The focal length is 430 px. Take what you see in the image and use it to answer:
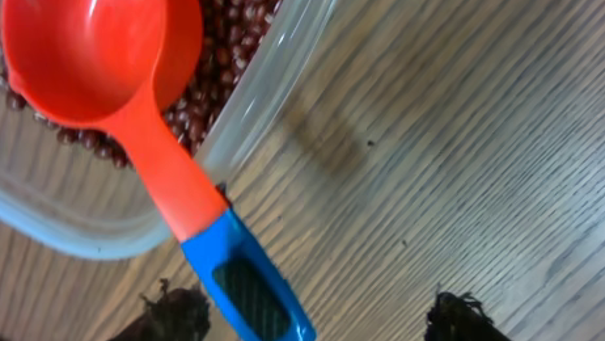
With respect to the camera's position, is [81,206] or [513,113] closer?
[513,113]

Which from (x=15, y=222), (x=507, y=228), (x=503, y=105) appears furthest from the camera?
(x=507, y=228)

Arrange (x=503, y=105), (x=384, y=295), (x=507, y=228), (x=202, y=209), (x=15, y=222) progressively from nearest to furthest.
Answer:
1. (x=202, y=209)
2. (x=15, y=222)
3. (x=503, y=105)
4. (x=507, y=228)
5. (x=384, y=295)

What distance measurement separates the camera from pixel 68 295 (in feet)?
0.862

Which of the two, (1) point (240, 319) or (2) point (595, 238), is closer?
(1) point (240, 319)

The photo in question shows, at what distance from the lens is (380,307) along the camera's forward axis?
0.226 m

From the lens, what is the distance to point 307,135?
195 millimetres

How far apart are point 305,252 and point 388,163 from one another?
2.55 inches

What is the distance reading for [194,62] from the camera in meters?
0.149

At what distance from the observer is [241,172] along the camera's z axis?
0.686 feet

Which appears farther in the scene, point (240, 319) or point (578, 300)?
point (578, 300)

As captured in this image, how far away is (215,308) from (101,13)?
16.6 cm

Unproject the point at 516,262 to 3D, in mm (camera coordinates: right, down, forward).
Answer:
(103, 44, 201)

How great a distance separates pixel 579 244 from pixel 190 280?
7.82 inches

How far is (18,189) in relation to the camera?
23.7 cm

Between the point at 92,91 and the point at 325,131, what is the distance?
0.095m

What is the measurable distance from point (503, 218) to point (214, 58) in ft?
0.477

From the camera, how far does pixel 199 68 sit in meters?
0.160

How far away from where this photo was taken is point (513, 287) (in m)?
0.206

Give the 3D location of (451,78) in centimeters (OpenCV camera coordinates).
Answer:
(6.2, -3.9, 17.3)

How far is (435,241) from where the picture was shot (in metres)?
0.205

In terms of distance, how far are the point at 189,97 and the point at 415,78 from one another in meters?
0.092

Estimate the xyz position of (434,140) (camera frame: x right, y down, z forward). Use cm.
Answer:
(5.8, -1.3, 18.5)
